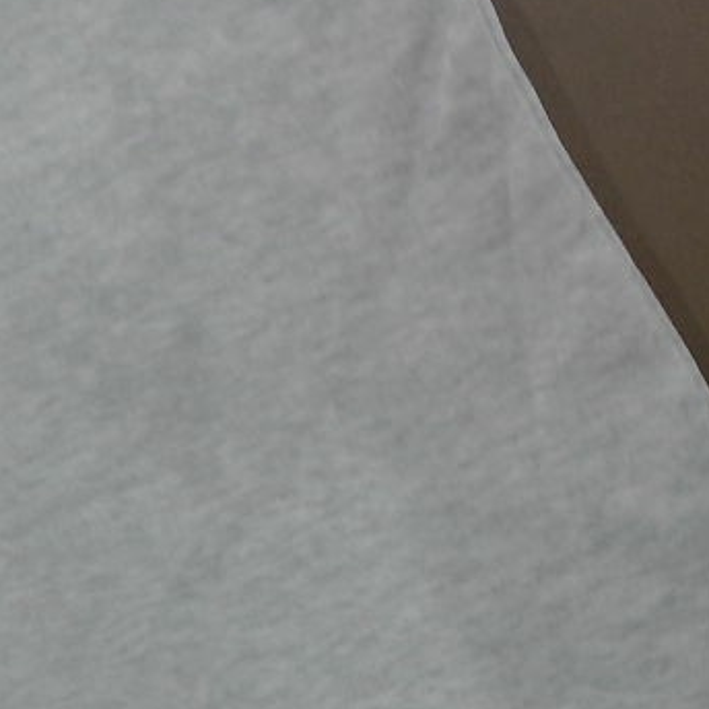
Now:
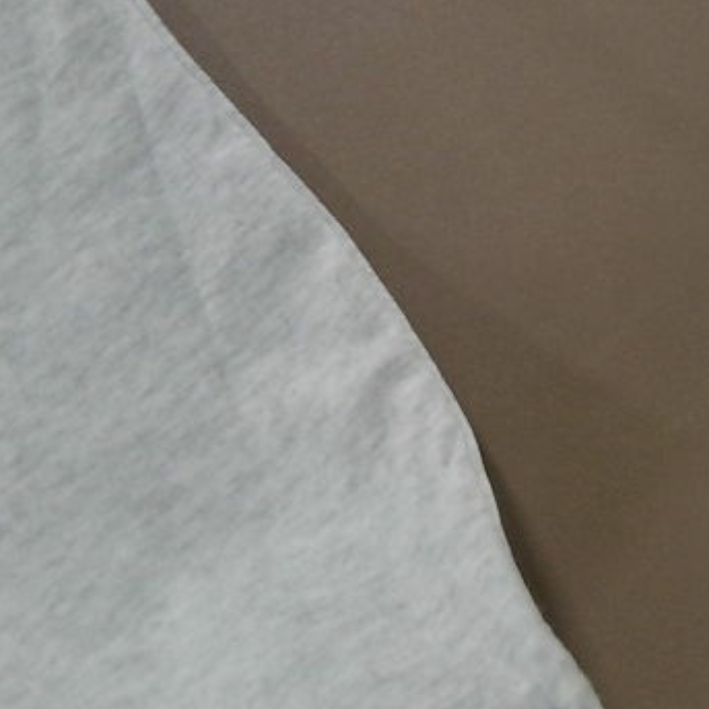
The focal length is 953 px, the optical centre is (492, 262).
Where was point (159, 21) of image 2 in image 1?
[542, 115]
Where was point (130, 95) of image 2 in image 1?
[501, 181]
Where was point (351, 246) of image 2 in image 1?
[699, 376]
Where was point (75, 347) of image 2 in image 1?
[403, 406]
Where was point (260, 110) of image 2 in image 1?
[619, 217]
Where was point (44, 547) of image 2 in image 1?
[337, 587]
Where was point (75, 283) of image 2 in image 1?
[415, 346]
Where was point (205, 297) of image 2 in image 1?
[537, 389]
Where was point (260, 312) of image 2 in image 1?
[589, 416]
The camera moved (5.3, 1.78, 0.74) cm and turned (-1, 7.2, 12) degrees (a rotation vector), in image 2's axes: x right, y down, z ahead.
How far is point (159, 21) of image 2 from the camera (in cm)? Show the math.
In image 1: (542, 115)
Lens distortion: small
Without the rotation = (542, 115) rotated by (1, -7.2, -12) degrees = (389, 103)
Disparity in x = 389 - 159 = 230 px
Pixels from centre = 389 - 492 = -103 px
Depth = (focal length * move right - pixels from centre * move ahead) / disparity = (953 * 5.3 - (-103) * 0.74) / 230 = (5050.9 - (-76.22)) / 230 = 5127.12 / 230 = 22.3 cm
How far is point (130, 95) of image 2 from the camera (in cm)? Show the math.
In image 1: (501, 181)
Lens distortion: small
Without the rotation = (501, 181) rotated by (1, -7.2, -12) degrees = (363, 176)
Disparity in x = 363 - 130 = 233 px
Pixels from centre = 363 - 492 = -129 px
Depth = (focal length * move right - pixels from centre * move ahead) / disparity = (953 * 5.3 - (-129) * 0.74) / 233 = (5050.9 - (-95.46)) / 233 = 5146.36 / 233 = 22.1 cm
